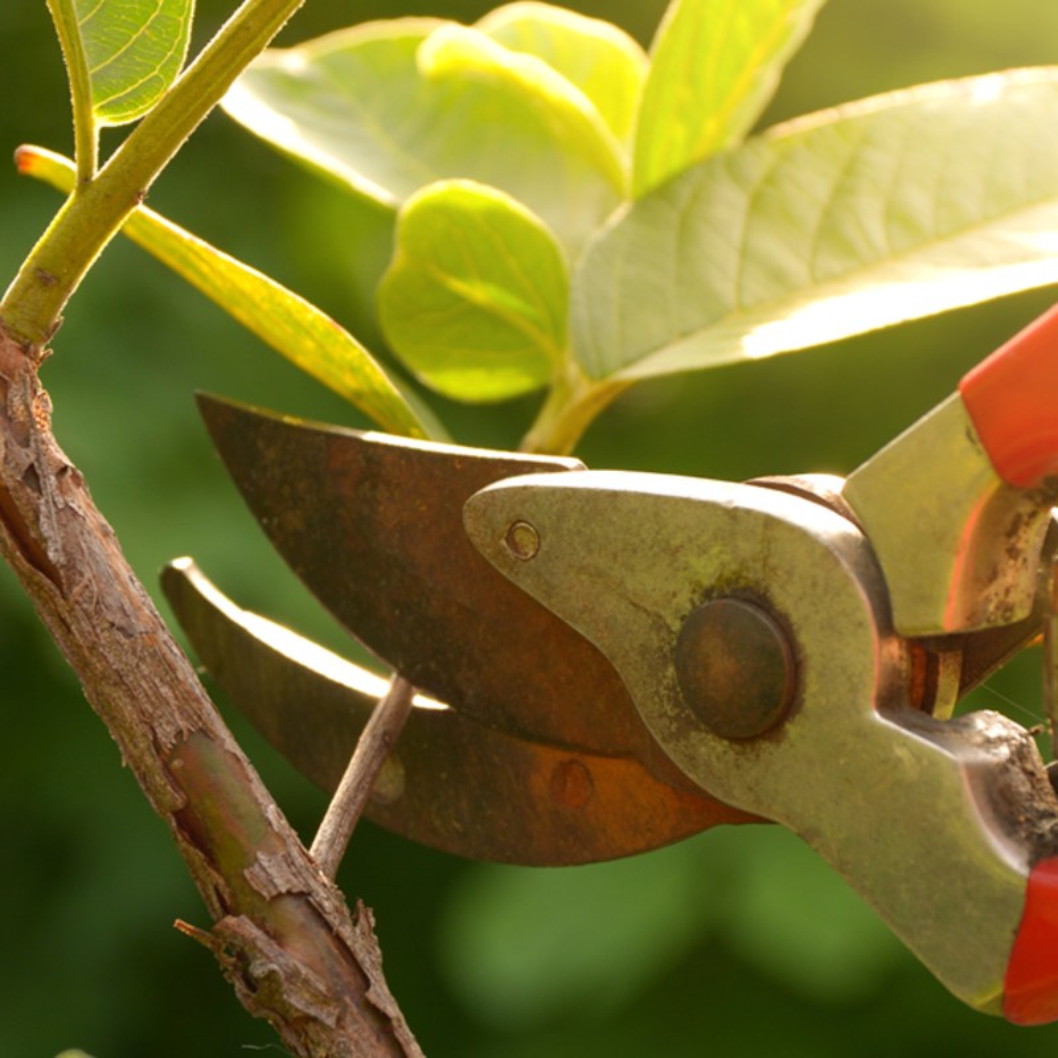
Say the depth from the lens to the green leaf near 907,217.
23cm

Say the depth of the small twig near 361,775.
23cm

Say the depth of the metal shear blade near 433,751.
25cm

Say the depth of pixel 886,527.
22cm

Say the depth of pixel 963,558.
21cm

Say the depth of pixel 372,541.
24cm

